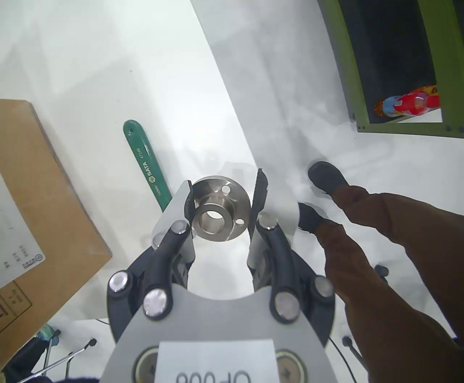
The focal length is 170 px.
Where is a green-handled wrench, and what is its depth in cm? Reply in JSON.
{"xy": [145, 159], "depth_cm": 19.3}
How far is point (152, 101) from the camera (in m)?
0.179
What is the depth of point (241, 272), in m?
0.228
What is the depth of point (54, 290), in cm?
17.8
